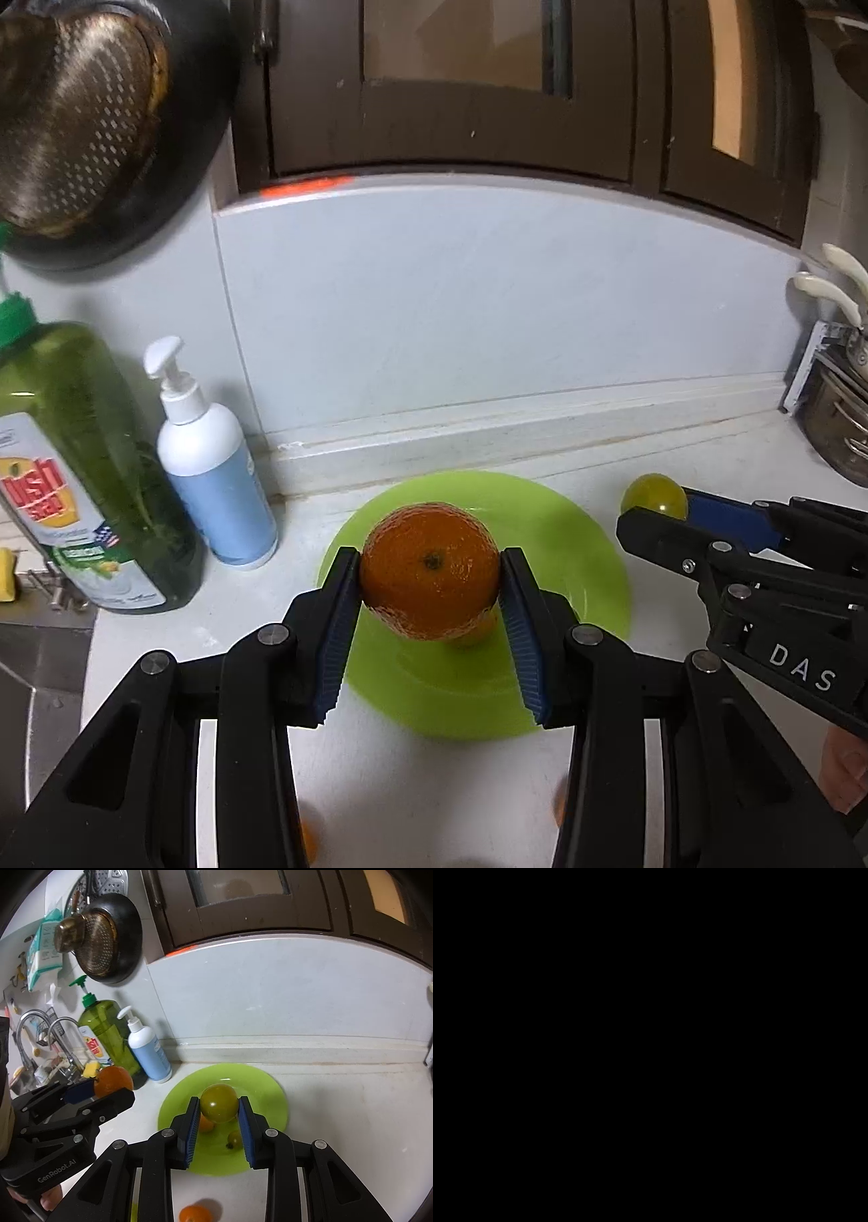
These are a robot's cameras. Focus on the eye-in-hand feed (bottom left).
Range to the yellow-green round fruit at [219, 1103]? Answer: About 4.3 inches.
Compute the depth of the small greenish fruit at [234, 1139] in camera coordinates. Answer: About 8.3 inches.
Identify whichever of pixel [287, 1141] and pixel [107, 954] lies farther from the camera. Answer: Pixel [107, 954].
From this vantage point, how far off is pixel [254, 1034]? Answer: About 13.1 inches.
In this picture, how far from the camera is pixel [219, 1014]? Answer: About 12.7 inches.
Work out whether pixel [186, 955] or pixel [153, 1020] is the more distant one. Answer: Pixel [153, 1020].
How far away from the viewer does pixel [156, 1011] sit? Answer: About 14.0 inches.
